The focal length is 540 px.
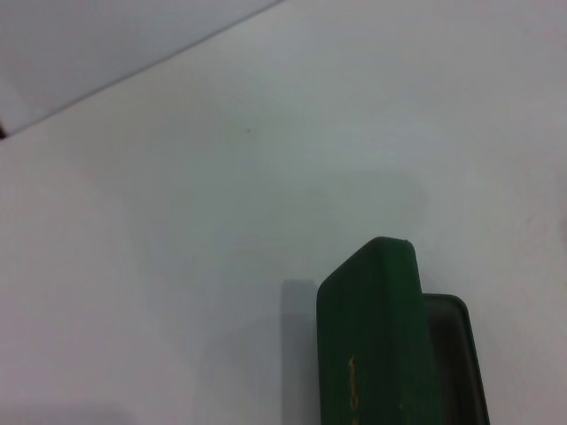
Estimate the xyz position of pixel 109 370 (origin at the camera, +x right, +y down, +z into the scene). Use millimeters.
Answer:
(-80, 74, 260)

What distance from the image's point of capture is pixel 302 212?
31.5cm

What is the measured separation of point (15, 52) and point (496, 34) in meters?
0.33

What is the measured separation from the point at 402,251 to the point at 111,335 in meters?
0.15

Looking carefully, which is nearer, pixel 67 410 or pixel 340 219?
pixel 67 410

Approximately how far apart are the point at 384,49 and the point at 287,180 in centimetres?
13.8

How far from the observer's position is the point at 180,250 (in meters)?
0.29

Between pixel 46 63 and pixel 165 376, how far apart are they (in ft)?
0.59

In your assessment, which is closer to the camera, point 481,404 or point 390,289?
point 390,289

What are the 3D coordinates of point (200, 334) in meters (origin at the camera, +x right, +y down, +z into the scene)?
(-0.039, 0.060, 0.273)

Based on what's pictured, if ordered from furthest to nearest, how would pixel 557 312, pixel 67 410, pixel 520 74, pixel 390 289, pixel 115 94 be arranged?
pixel 520 74 > pixel 115 94 > pixel 557 312 > pixel 67 410 > pixel 390 289

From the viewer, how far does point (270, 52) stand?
376 millimetres

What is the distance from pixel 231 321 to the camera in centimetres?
27.8

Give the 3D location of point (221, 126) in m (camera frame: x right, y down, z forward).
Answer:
(-0.036, -0.056, 0.340)

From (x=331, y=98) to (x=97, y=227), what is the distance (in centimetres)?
17.2

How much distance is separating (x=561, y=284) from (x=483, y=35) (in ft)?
0.66

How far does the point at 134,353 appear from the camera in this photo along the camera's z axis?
0.27 metres

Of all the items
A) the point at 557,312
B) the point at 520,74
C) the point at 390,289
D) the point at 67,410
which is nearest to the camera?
the point at 390,289

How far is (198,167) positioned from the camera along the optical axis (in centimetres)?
32.3

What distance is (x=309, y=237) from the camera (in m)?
0.31

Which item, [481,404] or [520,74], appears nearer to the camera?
[481,404]

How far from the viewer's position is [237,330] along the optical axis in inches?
10.85

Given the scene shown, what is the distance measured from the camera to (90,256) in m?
0.29
